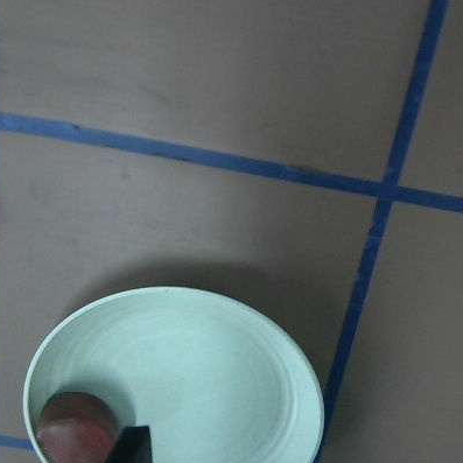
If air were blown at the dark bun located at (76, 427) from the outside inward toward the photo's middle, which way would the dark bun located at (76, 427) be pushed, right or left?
Right
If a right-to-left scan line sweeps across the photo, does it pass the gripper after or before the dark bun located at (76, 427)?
Before
